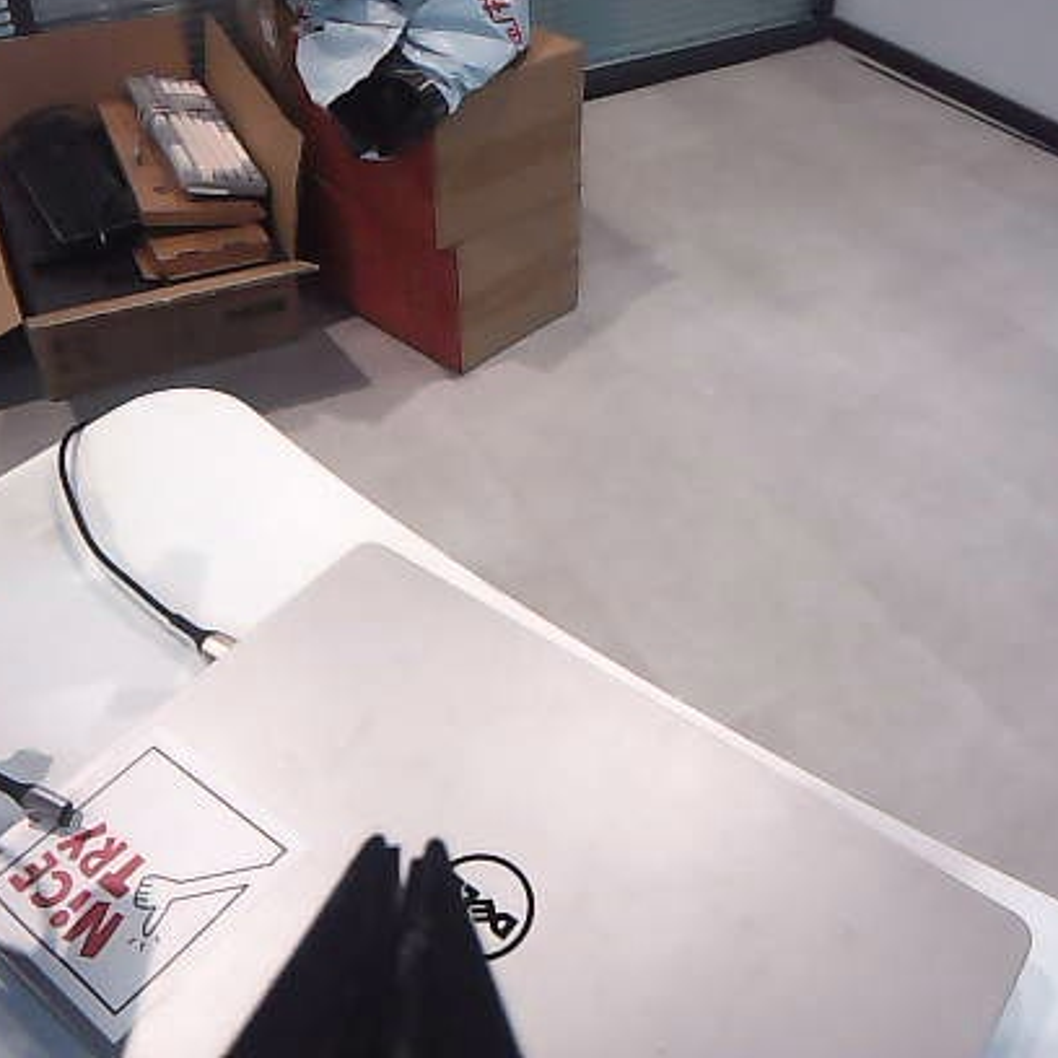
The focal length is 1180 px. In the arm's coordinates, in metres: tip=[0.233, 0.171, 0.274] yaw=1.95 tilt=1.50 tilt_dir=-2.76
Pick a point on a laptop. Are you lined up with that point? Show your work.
Laptop: at (670, 901)
Where the gripper would land, going straight down: below the image
Gap right in the image ≈ 0.069 m
Gap up in the image ≈ 0.191 m
Image right, in the arm's axes = (cos(yaw), sin(yaw)) = (cos(1.95), sin(1.95)) = (-0.370, 0.929)
Image up, in the arm's axes = (-sin(yaw), cos(yaw)) = (-0.929, -0.370)
Move = gap right × image right + gap up × image up = 0.069 × (-0.370, 0.929) + 0.191 × (-0.929, -0.370) = (-0.203, -0.007) m
Goal = tip + move = (0.233, 0.171) + (-0.203, -0.007) = (0.030, 0.164) m
Distance to move = √((-0.203)² + (-0.007)²) = 0.203 m
Lined up (within 0.02 m)? 0.203 ≥ 0.02, so no
